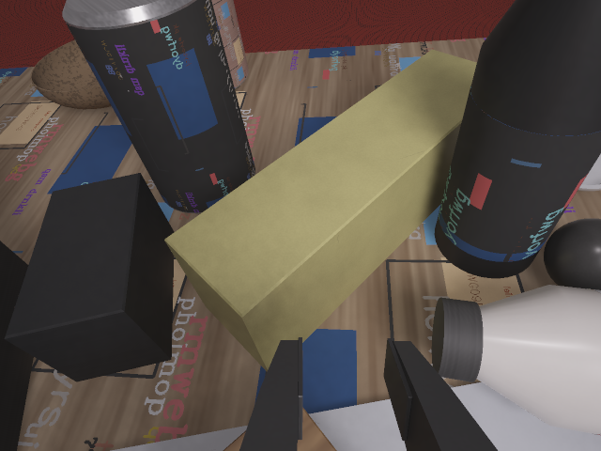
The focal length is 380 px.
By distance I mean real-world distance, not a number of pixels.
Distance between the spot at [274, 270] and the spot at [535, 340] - 0.091 m
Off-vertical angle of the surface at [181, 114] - 0°
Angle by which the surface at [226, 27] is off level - 90°
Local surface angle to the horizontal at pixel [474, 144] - 90°
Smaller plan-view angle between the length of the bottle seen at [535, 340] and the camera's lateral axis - 12°
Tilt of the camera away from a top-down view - 40°
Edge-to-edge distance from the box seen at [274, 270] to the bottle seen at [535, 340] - 0.039 m
